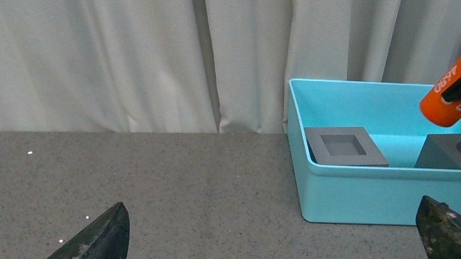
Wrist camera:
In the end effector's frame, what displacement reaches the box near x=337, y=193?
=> 11.1 cm right, 18.8 cm down and 25.1 cm forward
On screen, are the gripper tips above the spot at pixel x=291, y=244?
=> Yep
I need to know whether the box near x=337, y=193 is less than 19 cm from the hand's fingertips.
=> Nope
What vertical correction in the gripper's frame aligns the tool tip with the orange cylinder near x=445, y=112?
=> 9.5 cm down
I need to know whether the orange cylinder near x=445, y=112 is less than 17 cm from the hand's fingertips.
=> Nope
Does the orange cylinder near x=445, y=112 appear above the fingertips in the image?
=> Yep
